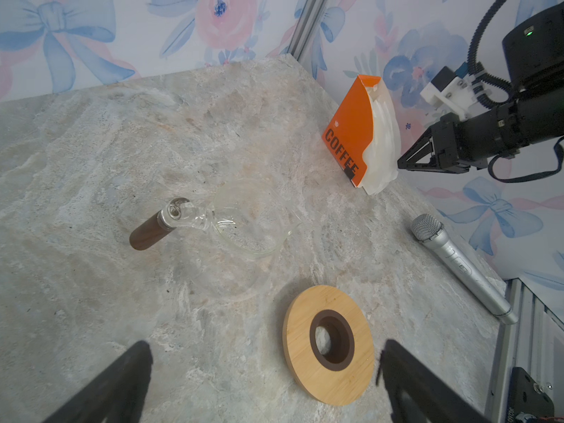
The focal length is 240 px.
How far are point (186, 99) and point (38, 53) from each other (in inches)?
7.28

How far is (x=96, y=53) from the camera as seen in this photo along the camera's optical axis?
33.0 cm

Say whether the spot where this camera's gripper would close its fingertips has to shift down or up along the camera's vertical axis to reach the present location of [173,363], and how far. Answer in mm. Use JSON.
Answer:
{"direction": "down", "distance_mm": 91}

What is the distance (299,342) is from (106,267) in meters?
0.23

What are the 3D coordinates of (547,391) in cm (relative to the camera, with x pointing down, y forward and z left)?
(28.1, 42.1, -44.3)

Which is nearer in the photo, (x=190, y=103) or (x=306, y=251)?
(x=306, y=251)

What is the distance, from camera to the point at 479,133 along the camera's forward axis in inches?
13.24

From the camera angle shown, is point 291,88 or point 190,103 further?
point 291,88

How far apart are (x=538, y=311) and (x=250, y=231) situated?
0.63m

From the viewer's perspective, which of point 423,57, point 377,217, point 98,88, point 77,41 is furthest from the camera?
point 423,57

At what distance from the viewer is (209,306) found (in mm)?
268

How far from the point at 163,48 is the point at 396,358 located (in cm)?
50.3

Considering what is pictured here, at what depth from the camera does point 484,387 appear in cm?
37.9

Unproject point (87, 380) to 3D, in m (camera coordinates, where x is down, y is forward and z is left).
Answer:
(0.141, 0.197, 0.174)

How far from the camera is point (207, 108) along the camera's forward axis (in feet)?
1.35

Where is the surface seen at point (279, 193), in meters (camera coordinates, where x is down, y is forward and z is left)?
(-0.027, 0.390, 0.005)

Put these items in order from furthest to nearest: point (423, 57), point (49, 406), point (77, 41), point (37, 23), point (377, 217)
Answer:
1. point (423, 57)
2. point (377, 217)
3. point (77, 41)
4. point (37, 23)
5. point (49, 406)

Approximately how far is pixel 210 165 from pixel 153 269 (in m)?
0.17

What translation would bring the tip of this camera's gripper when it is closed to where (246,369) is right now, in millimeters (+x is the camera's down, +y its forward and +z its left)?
(109, 162, 33)

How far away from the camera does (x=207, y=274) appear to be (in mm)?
283

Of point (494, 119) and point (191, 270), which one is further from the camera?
point (494, 119)

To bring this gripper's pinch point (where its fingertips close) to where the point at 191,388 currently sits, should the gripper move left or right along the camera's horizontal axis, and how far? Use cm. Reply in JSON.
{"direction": "left", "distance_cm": 8.3}

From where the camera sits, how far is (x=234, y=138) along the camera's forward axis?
0.41 meters

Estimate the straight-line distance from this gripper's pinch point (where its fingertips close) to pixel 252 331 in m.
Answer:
0.20

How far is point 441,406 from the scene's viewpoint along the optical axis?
6.4cm

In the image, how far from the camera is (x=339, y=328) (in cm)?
30.2

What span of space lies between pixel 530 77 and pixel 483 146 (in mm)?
77
